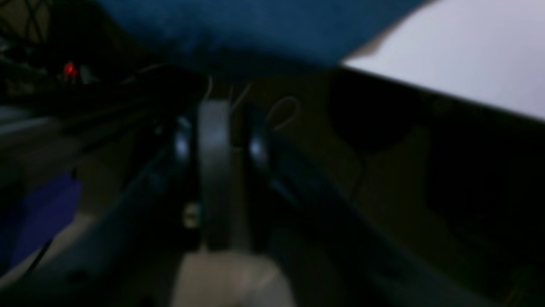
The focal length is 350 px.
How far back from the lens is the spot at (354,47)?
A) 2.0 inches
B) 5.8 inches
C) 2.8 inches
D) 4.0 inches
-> B)
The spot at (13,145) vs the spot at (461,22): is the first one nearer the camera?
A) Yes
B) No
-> B)
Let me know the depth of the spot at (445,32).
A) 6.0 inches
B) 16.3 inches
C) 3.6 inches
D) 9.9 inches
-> A)
